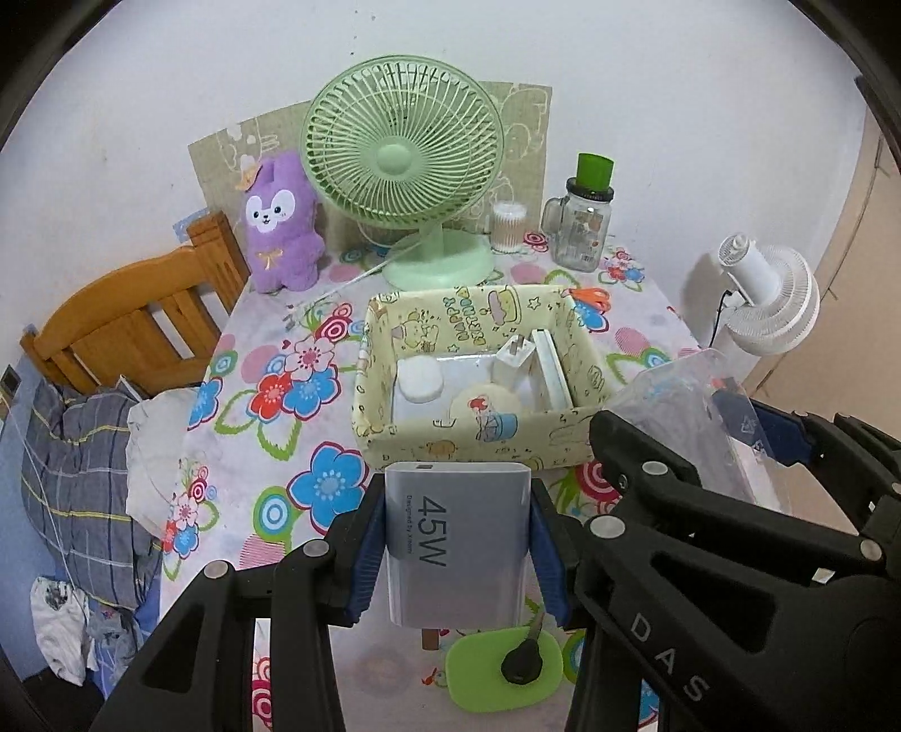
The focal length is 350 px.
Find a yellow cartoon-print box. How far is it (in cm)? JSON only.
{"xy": [461, 321], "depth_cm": 34.6}
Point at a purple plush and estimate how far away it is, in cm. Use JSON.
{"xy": [286, 248], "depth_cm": 44.0}
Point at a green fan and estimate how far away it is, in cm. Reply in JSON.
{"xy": [401, 143], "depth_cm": 26.4}
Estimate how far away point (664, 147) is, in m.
0.439
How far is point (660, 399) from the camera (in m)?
0.112
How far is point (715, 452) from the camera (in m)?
0.105
